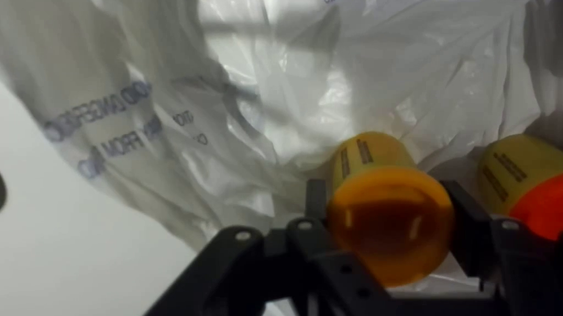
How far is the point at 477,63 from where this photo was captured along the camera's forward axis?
0.164 metres

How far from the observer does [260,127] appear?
0.589 feet

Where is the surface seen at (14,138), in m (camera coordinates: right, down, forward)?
(-0.131, -0.010, 0.209)

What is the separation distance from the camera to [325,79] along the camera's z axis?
167 mm

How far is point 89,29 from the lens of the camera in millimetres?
177

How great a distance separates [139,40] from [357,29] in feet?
0.297

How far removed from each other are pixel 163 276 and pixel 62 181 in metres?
0.077

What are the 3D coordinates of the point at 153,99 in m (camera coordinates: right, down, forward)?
(-0.056, -0.026, 0.181)

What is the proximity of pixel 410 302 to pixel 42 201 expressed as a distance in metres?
0.207

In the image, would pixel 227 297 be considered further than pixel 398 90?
No

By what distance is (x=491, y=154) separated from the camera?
0.562 ft

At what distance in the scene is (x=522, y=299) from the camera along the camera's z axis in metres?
0.083

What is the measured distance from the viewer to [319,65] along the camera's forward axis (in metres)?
0.164

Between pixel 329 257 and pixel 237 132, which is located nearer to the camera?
pixel 329 257

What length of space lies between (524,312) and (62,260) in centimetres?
24.3

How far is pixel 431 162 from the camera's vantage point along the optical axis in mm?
181

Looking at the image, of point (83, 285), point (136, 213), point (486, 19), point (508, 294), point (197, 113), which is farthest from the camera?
point (83, 285)
